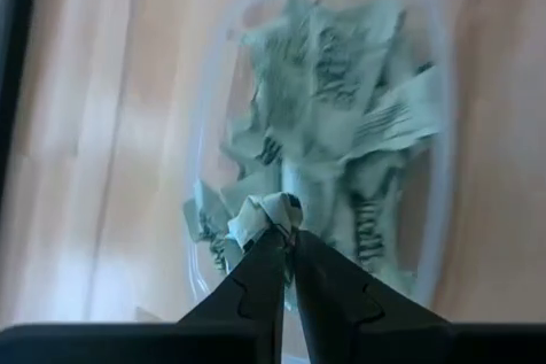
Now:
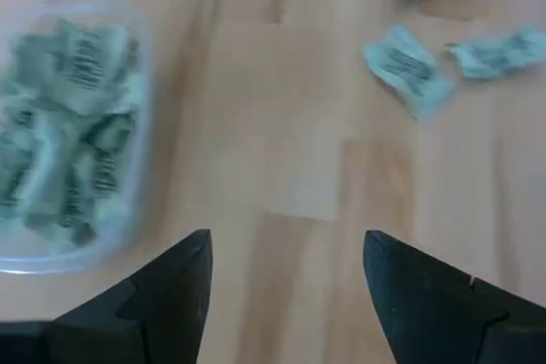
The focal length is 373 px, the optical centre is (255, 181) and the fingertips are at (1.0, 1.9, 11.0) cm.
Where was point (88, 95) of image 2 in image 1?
[344, 119]
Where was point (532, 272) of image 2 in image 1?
out of view
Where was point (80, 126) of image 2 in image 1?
[335, 168]
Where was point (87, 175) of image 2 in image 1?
[349, 238]
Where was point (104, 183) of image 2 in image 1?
[370, 247]
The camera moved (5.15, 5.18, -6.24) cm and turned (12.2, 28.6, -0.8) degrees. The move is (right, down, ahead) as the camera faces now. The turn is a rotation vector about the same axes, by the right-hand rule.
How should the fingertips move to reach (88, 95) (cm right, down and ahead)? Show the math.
In image 1: (344, 119)
Lens distortion: small
Without the rotation = (344, 119) rotated by (-12.2, -28.6, 0.8) degrees = (153, 200)
Disparity in y = 200 − 95 = 105 px
Pixels from centre = 200 − 181 = 19 px
Depth = (focal length × move down − pixels from centre × move ahead) / disparity = (373 × 5.18 − 19 × (-6.24)) / 105 = (1932.14 − (-118.56)) / 105 = 2050.7 / 105 = 19.5 cm
Right of the camera = (x − centre x) × depth / focal length = (88 − 255) × 19.5 / 373 = -8.7 cm
Down from the camera = (y − centre y) × depth / focal length = (95 − 181) × 19.5 / 373 = -4.5 cm
From the fingertips = (right, down, depth) − fingertips = (-8.7, -4.5, 19.5) − (1.0, 1.9, 11.0) = (-9.7, -6.4, 8.5) cm
Between the fingers? no
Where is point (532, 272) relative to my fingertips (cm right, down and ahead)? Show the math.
In image 1: out of view, so can't triangulate
Depth by eye ≈ 19.1 cm
Right of the camera ≈ 14.4 cm
Down from the camera ≈ 4.7 cm
From the fingertips = (right, down, depth) − fingertips = (14.4, 4.7, 19.1) − (1.0, 1.9, 11.0) = (13.4, 2.8, 8.1) cm
Between the fingers? no
